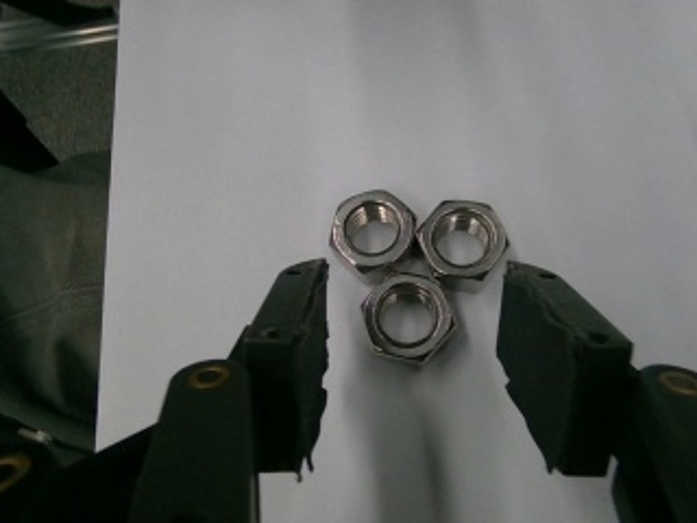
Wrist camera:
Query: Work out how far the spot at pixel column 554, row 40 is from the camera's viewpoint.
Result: 14.6 centimeters.
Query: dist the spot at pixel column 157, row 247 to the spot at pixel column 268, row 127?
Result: 5.0 centimeters.
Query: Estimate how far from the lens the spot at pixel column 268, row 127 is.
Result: 15.1 centimeters.
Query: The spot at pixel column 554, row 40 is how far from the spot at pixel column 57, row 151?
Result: 103.4 centimeters.
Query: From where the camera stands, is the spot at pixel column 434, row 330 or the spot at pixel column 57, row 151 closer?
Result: The spot at pixel column 434, row 330.
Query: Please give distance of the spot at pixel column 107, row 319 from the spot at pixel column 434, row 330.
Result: 9.3 centimeters.
